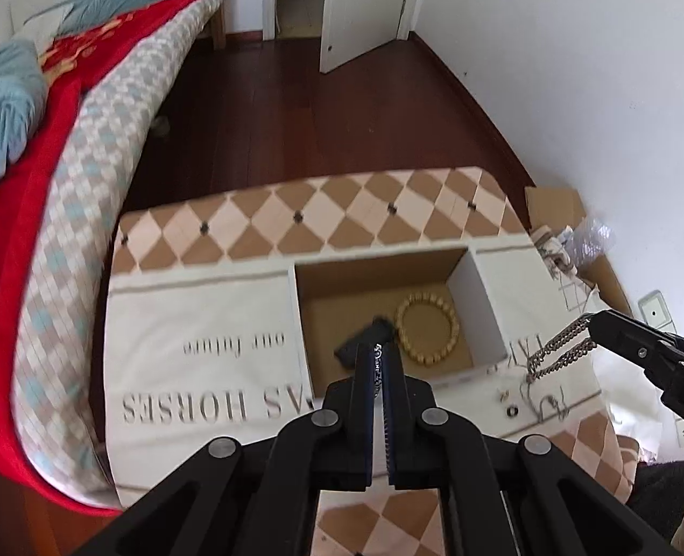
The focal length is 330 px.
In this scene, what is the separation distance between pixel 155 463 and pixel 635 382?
92.9 cm

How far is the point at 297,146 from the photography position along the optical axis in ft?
3.685

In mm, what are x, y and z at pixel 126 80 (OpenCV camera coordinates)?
(-516, -443, 543)

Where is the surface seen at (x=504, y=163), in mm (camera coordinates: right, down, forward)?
(648, -460, 1159)

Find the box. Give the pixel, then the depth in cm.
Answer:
[471,288], 31.6 cm

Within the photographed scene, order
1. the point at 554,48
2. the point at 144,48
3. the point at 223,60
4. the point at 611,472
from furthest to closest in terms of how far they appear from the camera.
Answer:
the point at 223,60
the point at 554,48
the point at 144,48
the point at 611,472

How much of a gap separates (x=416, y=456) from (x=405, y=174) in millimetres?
439

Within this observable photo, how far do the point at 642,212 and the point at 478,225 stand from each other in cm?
61.3

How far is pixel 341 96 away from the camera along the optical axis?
1.312 metres

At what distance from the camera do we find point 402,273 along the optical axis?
0.337 metres

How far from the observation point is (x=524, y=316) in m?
0.356

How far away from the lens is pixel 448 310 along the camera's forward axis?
0.347 m

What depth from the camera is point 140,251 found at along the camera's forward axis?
365mm

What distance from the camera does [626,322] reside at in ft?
0.410

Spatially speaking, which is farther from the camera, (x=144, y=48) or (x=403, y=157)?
(x=403, y=157)

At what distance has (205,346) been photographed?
318 mm

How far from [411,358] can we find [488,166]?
111.3cm

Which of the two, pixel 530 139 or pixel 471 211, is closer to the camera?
pixel 471 211
